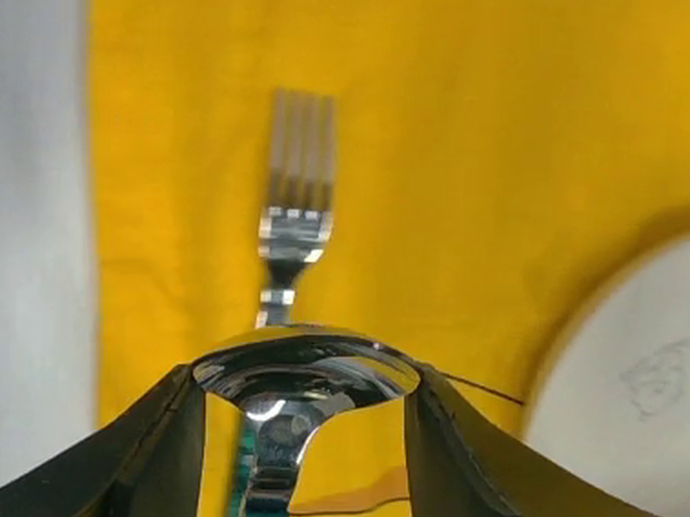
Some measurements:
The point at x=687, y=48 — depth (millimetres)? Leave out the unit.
315
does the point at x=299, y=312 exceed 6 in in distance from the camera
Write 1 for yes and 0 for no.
1
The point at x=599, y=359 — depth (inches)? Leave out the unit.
14.3
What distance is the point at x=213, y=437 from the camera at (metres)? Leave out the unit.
0.300
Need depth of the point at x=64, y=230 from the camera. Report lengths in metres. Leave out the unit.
0.245
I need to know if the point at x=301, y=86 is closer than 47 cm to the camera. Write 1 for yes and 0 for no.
1
